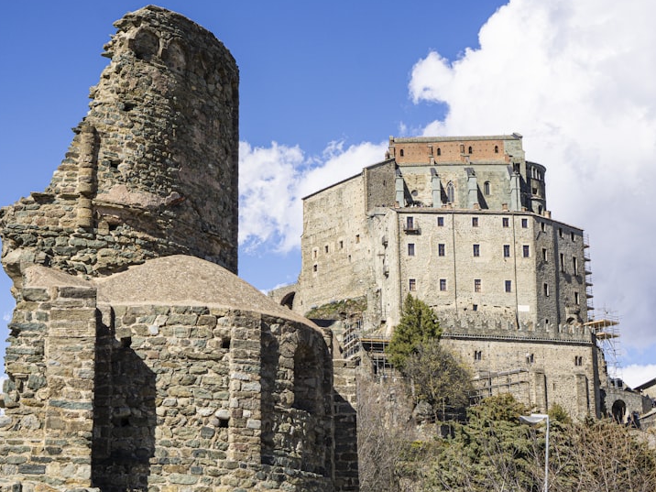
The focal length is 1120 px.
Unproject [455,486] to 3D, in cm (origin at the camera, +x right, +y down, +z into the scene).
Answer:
(398, 752, 3516)

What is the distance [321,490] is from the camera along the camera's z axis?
15615 mm

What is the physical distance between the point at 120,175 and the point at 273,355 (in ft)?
12.0

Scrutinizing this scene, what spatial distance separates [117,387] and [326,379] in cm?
346

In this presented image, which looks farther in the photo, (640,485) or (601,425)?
(601,425)

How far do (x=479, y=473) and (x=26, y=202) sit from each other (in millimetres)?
25510

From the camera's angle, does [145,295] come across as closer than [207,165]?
Yes

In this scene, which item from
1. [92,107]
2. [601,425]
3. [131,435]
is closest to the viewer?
[131,435]

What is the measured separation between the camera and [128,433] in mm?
14297

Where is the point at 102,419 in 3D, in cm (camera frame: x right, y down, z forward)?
(-288, 221, 1423)

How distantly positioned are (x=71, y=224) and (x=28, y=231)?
601mm

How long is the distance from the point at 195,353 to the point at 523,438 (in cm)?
3163

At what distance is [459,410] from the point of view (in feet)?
212

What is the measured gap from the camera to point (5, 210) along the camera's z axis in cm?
1602

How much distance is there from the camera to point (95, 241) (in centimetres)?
1612

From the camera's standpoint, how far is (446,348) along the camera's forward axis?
74371mm

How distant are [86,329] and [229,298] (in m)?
2.37

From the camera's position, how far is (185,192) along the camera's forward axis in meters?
17.3

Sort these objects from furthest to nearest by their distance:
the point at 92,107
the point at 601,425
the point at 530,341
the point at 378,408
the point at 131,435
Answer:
the point at 530,341
the point at 378,408
the point at 601,425
the point at 92,107
the point at 131,435

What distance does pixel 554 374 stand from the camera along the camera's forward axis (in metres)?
77.9

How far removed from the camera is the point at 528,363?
255ft

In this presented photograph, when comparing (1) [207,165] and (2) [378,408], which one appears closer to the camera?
(1) [207,165]

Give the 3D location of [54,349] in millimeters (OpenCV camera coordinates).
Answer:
(-3389, 1283, 13817)
